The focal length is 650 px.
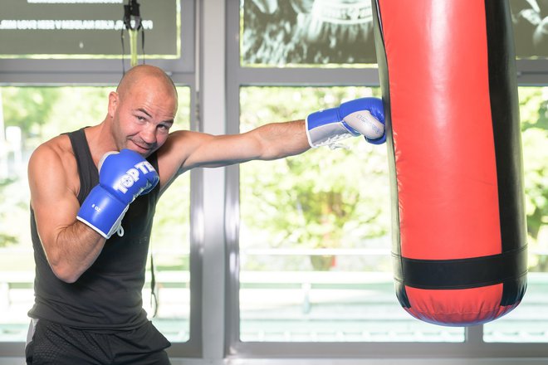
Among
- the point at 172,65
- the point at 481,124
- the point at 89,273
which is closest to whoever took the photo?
the point at 481,124

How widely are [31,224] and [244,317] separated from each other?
1587 millimetres

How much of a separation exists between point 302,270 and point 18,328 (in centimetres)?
154

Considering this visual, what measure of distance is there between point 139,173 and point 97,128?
1.44ft

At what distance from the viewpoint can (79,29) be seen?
3357mm

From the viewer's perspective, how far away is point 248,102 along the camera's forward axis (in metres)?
3.41

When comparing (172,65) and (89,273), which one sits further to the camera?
(172,65)

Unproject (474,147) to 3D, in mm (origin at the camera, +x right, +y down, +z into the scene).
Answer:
(527, -93, 1714)

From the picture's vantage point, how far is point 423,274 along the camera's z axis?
177 cm

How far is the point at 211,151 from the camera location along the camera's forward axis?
2.43 metres

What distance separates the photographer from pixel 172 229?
135 inches

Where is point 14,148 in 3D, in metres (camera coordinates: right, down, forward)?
(-1.37, -0.18, 3.45)

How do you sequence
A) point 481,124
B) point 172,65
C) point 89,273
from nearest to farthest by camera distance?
point 481,124 → point 89,273 → point 172,65

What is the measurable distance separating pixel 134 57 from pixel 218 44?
0.51m

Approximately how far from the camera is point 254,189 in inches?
135

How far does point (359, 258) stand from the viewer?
348 cm

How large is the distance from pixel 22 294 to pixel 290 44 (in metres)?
1.94

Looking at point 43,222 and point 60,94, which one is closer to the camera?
point 43,222

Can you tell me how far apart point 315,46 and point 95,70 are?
45.0 inches

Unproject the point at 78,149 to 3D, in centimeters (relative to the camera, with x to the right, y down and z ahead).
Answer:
(-63, -11, 211)

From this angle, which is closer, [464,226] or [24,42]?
[464,226]

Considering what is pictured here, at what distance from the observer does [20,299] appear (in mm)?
3473

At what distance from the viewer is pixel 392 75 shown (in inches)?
70.8
